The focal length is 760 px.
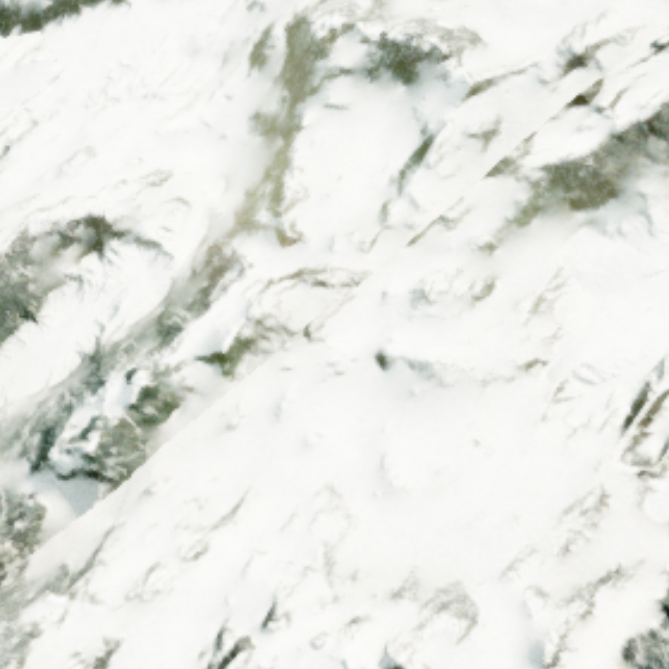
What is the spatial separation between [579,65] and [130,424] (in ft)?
7.27

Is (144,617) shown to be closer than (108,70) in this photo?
Yes

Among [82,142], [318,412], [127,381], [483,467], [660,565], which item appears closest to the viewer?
[660,565]

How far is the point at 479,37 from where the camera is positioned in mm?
2987

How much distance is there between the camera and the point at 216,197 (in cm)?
330

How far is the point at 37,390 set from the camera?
3247 millimetres

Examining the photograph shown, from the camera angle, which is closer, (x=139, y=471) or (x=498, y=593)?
(x=498, y=593)

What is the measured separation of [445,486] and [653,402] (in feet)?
2.24

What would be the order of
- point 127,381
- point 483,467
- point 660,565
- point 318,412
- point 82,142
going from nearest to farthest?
point 660,565 → point 483,467 → point 318,412 → point 127,381 → point 82,142

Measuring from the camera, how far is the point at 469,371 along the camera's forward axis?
8.59 feet

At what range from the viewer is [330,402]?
108 inches

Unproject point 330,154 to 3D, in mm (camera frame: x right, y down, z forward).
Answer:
(-16, -737, 3026)

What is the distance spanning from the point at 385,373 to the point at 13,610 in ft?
4.83

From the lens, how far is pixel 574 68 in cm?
291

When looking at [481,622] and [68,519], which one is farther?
[68,519]

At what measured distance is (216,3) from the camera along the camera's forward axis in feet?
12.4

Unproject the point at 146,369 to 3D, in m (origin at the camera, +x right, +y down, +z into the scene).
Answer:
(-0.71, 0.11, 2.94)

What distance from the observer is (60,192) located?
351 centimetres

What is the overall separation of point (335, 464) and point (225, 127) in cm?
162

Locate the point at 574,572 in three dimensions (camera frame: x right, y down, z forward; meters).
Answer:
(0.66, 0.63, 2.33)

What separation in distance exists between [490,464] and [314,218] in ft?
3.64

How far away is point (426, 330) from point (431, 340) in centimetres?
4

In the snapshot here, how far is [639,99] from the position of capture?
107 inches
